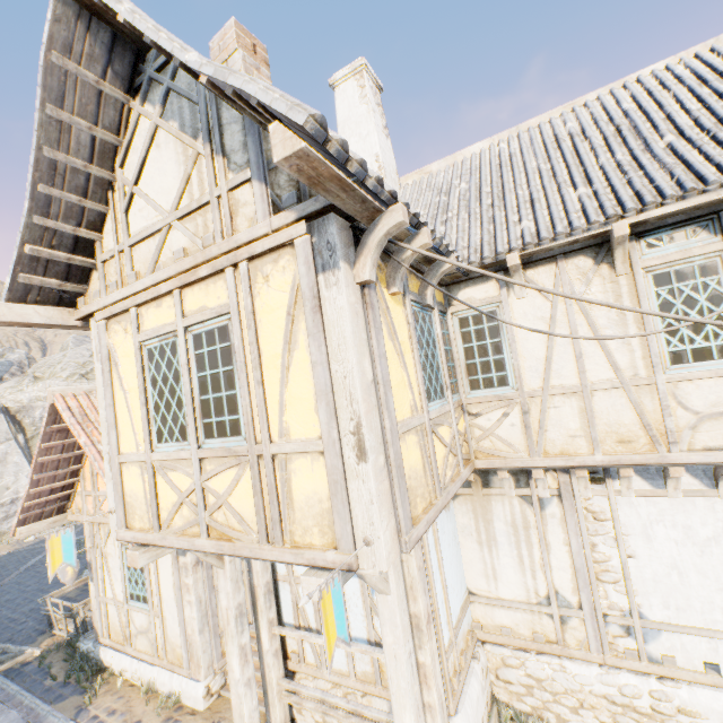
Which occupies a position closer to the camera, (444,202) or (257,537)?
(257,537)

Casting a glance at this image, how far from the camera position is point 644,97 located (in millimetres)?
5703

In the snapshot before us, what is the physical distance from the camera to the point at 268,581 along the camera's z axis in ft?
19.4

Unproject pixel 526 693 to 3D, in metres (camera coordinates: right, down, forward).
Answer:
(2.56, 5.12, 5.58)

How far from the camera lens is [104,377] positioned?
4789 millimetres

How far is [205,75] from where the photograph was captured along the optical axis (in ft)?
8.87

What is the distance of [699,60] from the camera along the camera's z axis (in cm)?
563

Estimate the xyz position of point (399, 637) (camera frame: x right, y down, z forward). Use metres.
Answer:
(0.42, 3.05, 4.00)

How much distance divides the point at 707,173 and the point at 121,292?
6933 millimetres

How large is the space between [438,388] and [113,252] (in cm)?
453

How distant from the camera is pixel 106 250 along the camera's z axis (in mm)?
4758

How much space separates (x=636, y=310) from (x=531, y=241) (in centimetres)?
244

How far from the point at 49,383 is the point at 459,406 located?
44.5 meters

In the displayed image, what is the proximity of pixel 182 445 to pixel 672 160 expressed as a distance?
6.89 meters

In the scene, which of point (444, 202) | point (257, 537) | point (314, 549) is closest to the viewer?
point (314, 549)

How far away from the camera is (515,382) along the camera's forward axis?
17.3ft

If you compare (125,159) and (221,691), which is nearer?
(125,159)

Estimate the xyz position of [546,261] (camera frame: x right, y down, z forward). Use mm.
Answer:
(2589, -1401, 5066)

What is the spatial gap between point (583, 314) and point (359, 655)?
5.92 meters

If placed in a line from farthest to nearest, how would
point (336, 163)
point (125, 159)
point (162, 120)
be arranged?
point (125, 159), point (162, 120), point (336, 163)

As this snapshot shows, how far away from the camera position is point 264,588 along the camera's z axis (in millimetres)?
5832

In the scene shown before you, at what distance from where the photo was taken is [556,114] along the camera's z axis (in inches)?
265
